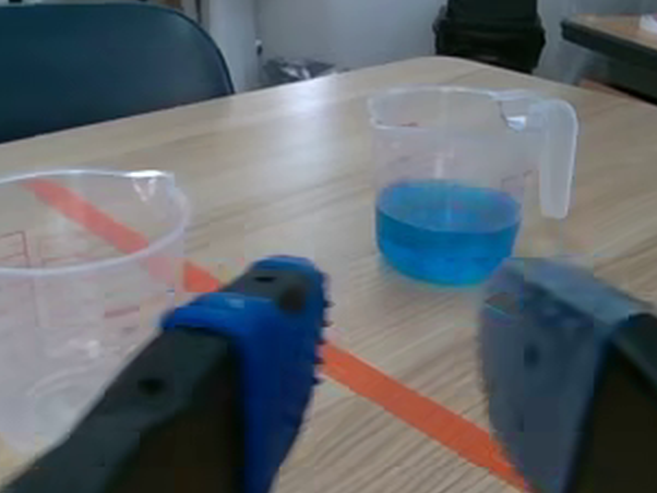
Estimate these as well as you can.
Input: Checking: how far is the surface at (287,116) from my camera right now?
A) 0.74 meters B) 1.60 meters
Output: A)
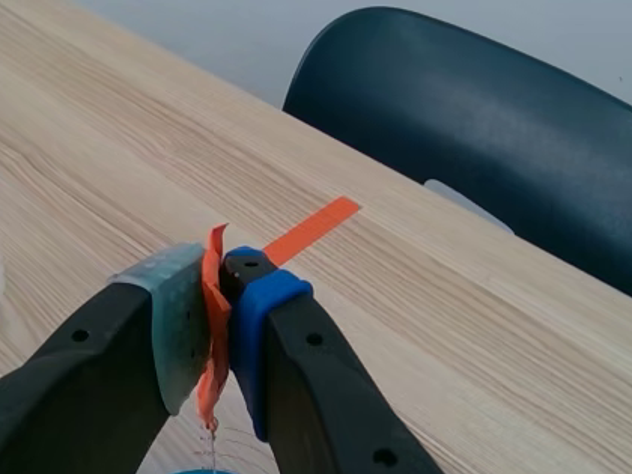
Input: Checking: how far is the surface at (533,398) from my camera right now?
A) 0.21 meters B) 0.13 meters C) 0.35 meters D) 0.57 meters
Output: C)
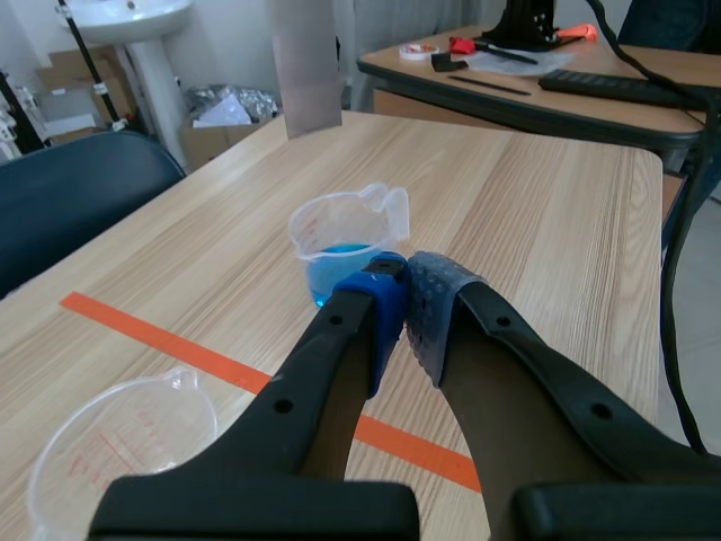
Input: Checking: how far is the surface at (188,141) from my camera right now?
A) 9.25 meters B) 2.19 meters C) 1.06 meters D) 4.50 meters
Output: B)
